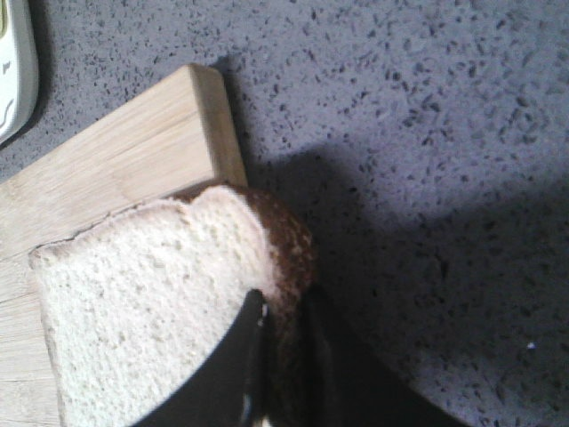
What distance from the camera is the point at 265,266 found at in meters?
0.112

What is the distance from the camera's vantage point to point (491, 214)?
116mm

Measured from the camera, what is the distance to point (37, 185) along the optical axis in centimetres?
22.5

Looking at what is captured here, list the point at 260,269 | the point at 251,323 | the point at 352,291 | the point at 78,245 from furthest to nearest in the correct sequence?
the point at 78,245, the point at 352,291, the point at 260,269, the point at 251,323

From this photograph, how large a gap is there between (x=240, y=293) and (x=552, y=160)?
0.089m

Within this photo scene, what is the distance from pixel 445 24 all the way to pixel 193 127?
88 millimetres

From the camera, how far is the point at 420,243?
0.415 ft

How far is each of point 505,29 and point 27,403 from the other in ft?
0.910

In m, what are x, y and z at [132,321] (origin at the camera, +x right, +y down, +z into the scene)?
(-0.054, 0.043, 0.161)

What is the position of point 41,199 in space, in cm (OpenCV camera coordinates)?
(-12.2, -0.2, 22.3)

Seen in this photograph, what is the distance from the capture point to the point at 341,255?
0.142 metres

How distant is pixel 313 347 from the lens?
0.274 feet

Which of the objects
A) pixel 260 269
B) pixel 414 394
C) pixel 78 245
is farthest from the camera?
pixel 78 245

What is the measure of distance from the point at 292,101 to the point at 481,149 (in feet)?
0.203

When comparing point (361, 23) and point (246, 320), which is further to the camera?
point (361, 23)

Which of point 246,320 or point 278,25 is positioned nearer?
point 246,320

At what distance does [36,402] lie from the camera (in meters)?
0.231

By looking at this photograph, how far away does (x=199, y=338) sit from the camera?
0.141m

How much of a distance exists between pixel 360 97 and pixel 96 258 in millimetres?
117

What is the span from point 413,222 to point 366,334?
0.127 ft

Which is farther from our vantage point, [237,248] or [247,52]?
[247,52]

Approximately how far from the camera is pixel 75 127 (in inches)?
9.01

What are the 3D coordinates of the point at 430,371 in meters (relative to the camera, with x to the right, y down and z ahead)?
(0.043, 0.048, 0.126)
